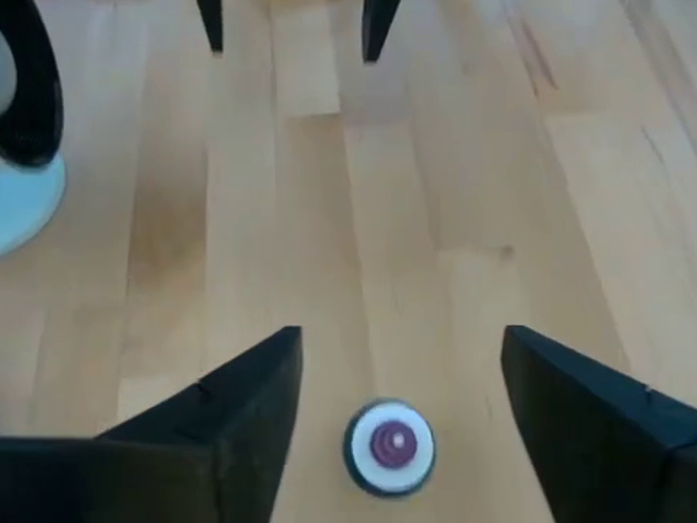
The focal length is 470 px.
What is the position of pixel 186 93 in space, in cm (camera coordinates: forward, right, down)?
(34.3, -11.9, -12.3)

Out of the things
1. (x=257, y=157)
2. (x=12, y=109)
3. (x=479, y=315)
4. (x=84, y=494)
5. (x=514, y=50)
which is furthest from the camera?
(x=514, y=50)

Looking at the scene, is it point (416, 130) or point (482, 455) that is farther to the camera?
point (416, 130)

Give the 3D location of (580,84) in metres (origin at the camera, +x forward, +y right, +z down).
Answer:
(0.350, 0.172, -0.131)

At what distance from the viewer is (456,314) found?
0.285 meters

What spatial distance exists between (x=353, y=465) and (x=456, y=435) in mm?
60

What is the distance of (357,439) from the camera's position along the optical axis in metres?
0.238

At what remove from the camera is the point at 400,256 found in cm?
29.7

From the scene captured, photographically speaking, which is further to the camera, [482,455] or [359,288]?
[359,288]

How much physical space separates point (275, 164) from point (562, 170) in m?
0.195

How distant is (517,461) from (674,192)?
8.21 inches

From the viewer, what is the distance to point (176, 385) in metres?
0.262

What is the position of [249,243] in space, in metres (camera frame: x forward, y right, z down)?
(0.297, -0.063, -0.011)

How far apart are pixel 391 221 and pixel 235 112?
0.139 meters

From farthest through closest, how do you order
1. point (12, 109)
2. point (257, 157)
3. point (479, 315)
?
point (257, 157) → point (479, 315) → point (12, 109)

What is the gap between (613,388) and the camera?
0.073 m

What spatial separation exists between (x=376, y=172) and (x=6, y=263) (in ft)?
0.787

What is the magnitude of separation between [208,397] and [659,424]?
63mm

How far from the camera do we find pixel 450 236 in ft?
0.994

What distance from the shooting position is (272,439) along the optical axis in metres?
0.083

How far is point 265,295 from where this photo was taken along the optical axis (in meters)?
0.285

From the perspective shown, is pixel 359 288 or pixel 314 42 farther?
pixel 314 42

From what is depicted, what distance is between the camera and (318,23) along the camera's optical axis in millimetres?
373
